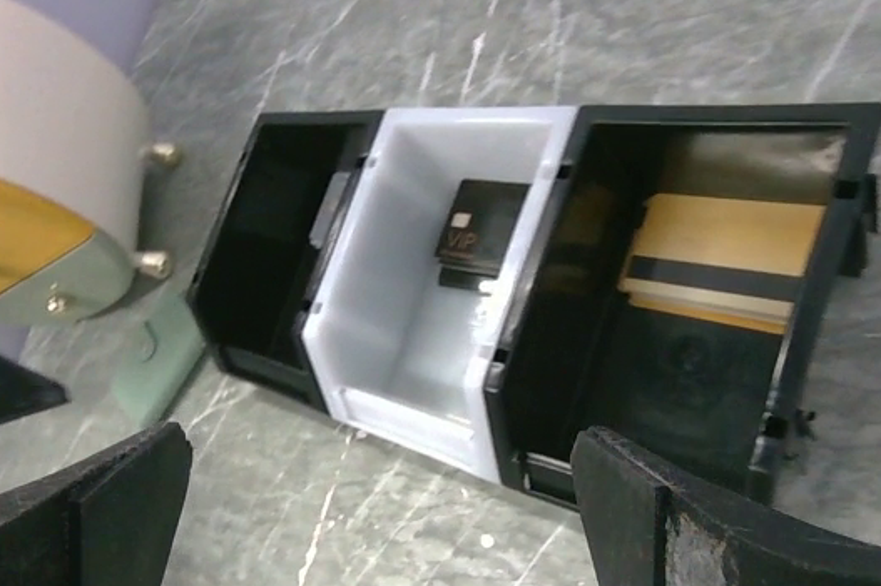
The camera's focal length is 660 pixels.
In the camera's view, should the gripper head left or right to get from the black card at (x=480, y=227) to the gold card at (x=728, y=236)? Right
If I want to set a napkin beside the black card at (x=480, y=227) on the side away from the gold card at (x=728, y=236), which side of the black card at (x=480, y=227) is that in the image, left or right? Left
